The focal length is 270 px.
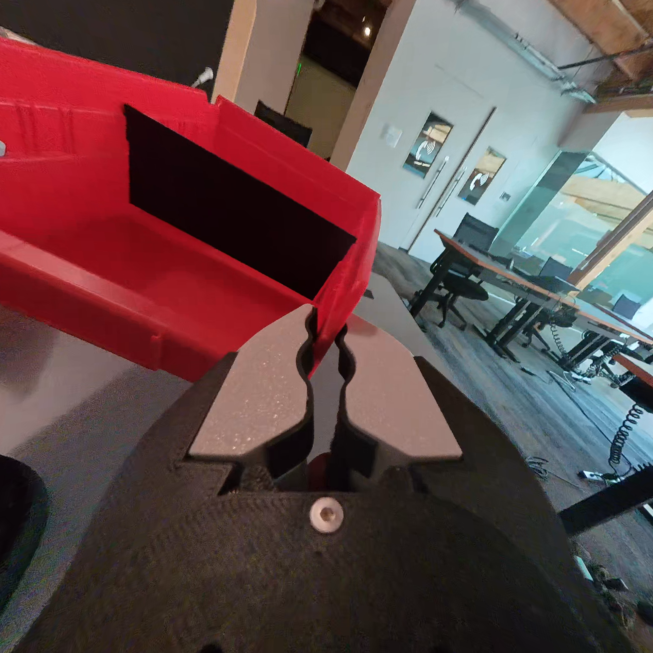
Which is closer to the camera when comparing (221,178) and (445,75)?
(221,178)

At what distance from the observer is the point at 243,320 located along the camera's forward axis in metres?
0.206

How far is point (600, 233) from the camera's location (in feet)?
14.162

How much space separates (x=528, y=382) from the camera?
8.408 feet

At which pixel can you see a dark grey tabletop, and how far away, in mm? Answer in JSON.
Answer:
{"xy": [70, 406], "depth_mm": 196}

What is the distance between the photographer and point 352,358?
94 millimetres

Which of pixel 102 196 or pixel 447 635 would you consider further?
pixel 102 196

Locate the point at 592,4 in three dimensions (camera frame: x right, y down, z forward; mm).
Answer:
(2928, -3546, 3014)

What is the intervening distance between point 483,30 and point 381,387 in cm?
548.7

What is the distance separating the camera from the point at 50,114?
0.159 meters

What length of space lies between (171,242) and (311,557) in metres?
0.256

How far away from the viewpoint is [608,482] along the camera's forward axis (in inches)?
67.80

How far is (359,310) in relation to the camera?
21.39 inches

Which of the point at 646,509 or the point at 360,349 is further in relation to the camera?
the point at 646,509

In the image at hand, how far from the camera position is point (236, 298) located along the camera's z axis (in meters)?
0.220

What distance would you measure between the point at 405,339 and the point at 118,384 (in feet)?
1.444

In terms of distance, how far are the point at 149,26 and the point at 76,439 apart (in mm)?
528

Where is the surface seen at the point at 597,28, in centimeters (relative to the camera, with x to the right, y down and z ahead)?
(311.2, -342.1, 314.4)
